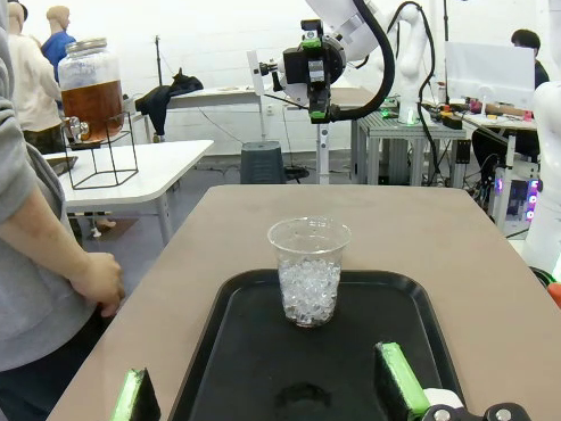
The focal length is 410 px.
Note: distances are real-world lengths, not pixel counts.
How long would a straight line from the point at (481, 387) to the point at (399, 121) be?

about 224.1 cm

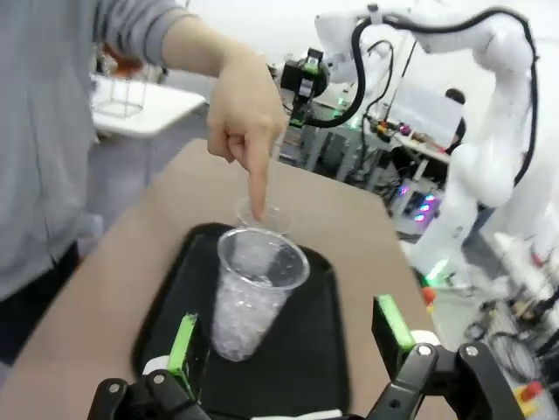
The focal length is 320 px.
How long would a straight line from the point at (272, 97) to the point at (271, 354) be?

about 31.1 cm

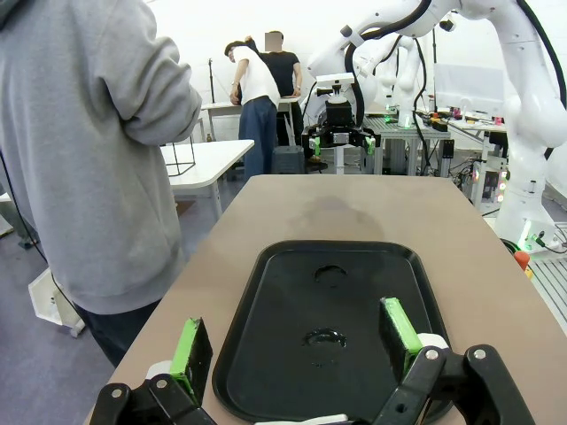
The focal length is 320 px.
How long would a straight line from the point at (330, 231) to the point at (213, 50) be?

about 383.1 cm

